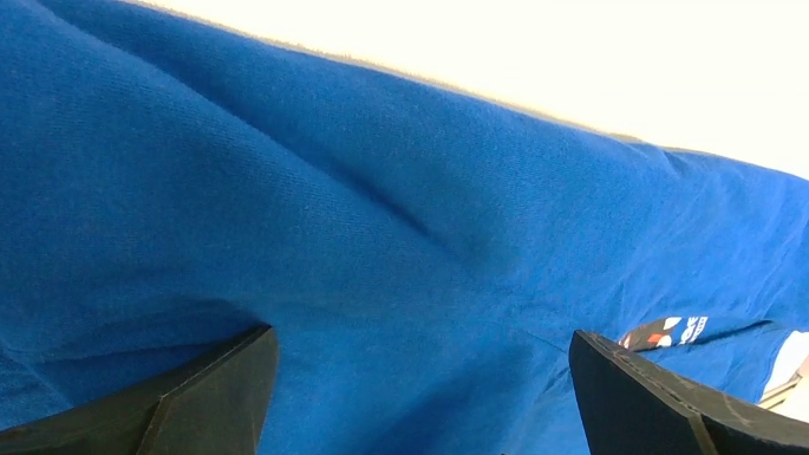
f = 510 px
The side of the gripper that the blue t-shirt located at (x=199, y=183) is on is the left.
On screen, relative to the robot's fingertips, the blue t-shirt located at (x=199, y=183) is higher.
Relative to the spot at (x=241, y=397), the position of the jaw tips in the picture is higher.
